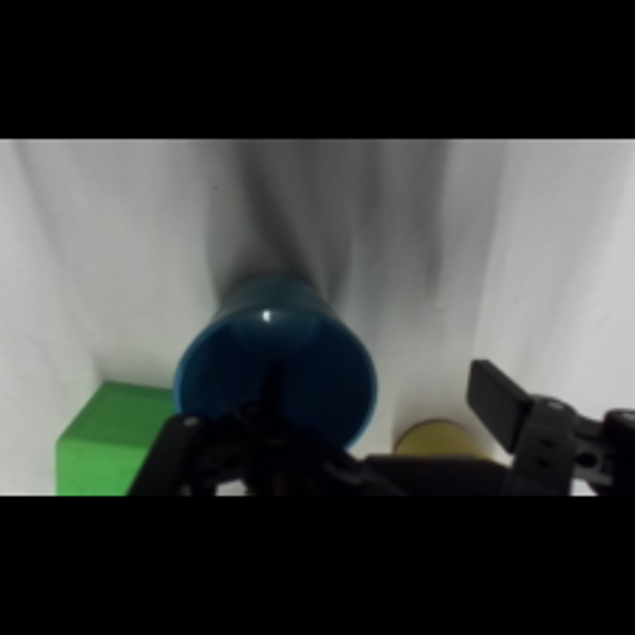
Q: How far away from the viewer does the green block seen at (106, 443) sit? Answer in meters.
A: 0.172 meters
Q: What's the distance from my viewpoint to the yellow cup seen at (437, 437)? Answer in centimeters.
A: 23.3 centimeters
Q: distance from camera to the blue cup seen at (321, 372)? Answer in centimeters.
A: 18.6 centimeters
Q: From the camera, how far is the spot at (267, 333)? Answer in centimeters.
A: 20.8 centimeters
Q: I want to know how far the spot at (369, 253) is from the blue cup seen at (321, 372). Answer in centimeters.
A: 7.3 centimeters
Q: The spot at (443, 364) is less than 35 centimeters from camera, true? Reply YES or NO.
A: YES
